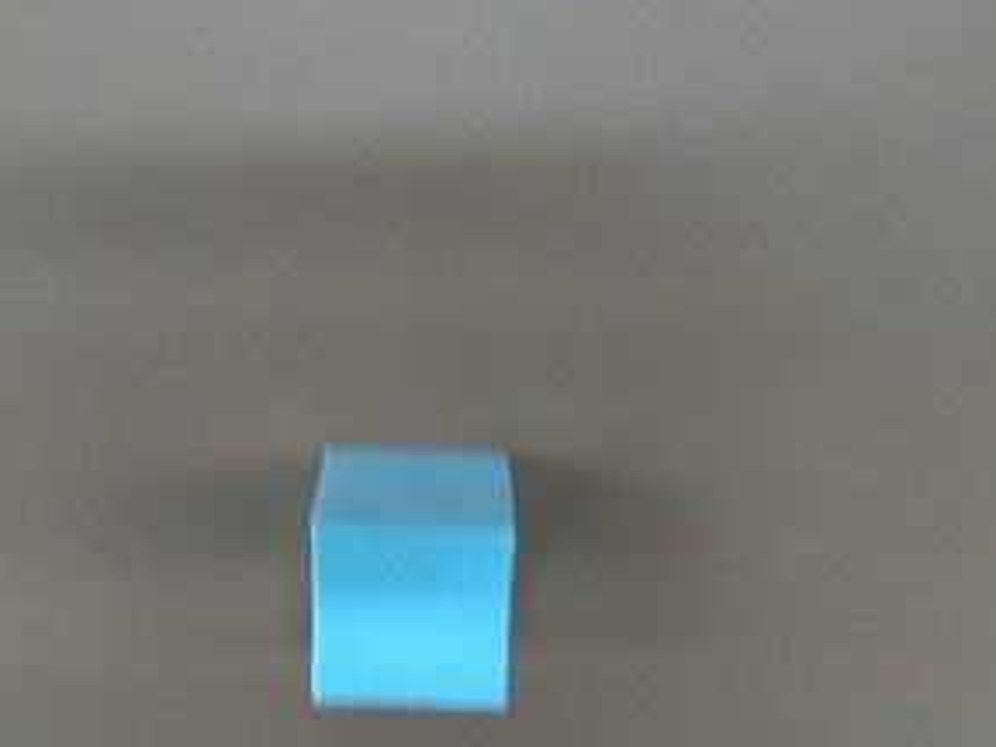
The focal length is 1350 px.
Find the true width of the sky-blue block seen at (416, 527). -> 5.7 centimetres
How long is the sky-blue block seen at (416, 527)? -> 8.3 centimetres
